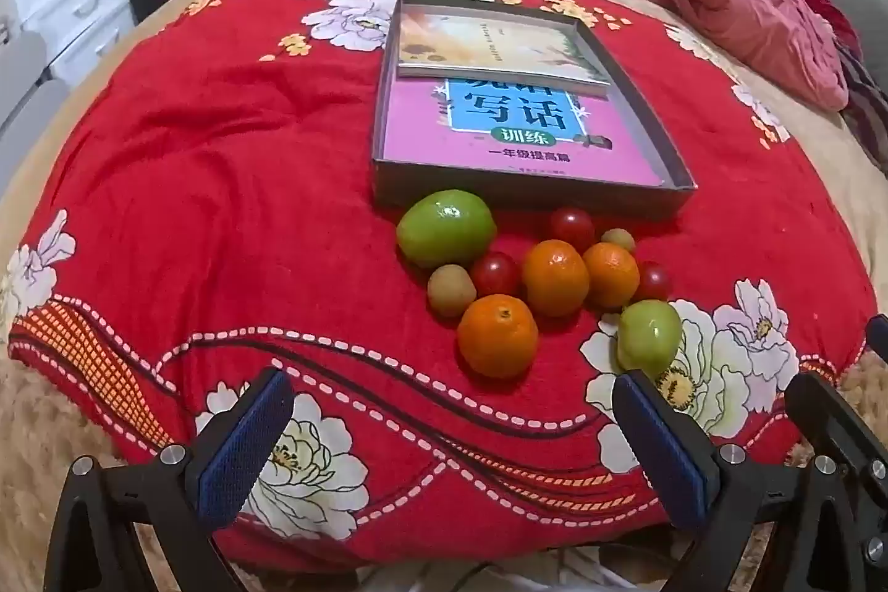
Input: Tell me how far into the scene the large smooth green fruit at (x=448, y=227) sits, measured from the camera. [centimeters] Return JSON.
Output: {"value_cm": 19.8}
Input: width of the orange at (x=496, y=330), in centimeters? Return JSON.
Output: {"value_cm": 3.9}
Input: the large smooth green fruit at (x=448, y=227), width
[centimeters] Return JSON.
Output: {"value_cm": 5.3}
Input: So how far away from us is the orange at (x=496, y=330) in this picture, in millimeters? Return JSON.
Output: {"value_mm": 173}
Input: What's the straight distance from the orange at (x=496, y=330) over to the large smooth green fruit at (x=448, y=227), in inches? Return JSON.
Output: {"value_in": 2.4}
